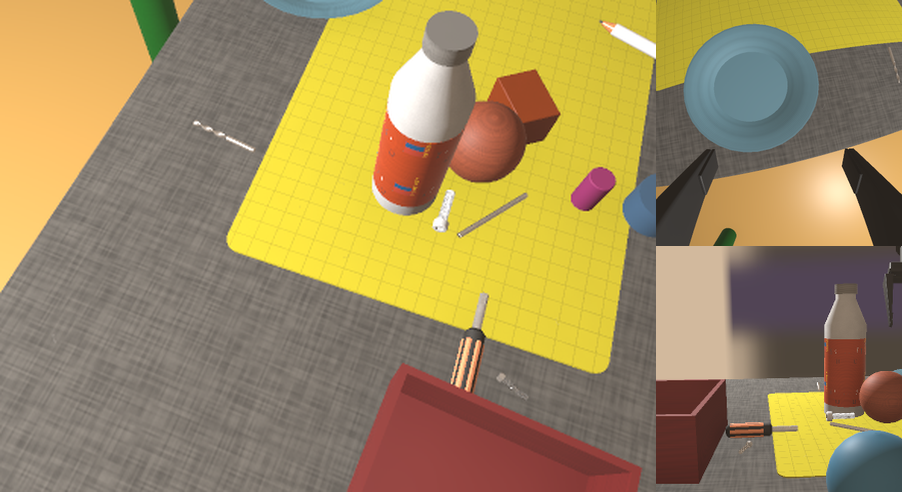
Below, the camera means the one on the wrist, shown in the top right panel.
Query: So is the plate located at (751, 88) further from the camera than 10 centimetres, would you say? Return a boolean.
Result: true
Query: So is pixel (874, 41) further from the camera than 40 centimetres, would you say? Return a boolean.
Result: false
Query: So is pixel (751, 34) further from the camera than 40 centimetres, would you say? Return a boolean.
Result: false
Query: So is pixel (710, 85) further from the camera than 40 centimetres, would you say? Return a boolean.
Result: false
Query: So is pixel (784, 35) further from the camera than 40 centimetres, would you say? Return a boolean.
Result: false
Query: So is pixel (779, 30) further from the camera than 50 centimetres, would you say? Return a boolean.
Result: false
